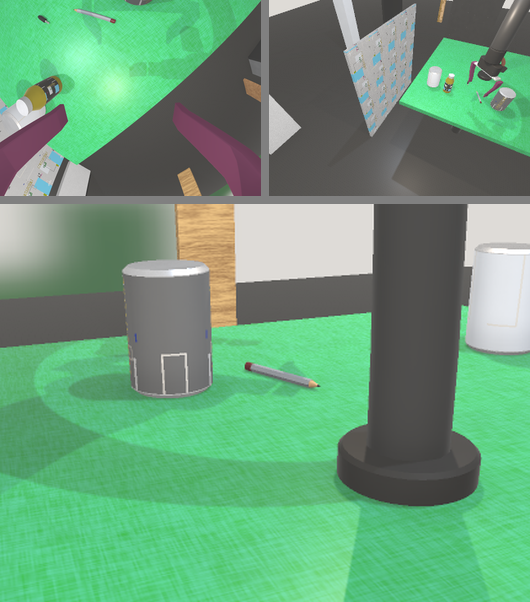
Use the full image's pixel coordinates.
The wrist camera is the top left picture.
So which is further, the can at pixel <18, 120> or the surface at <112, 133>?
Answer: the surface at <112, 133>
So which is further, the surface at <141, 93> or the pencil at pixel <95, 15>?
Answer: the surface at <141, 93>
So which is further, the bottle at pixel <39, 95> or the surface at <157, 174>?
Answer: the surface at <157, 174>
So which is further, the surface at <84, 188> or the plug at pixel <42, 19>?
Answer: the surface at <84, 188>
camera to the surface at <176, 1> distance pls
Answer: roughly 19.1 centimeters
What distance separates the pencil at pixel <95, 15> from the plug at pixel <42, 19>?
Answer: roughly 12.4 centimeters
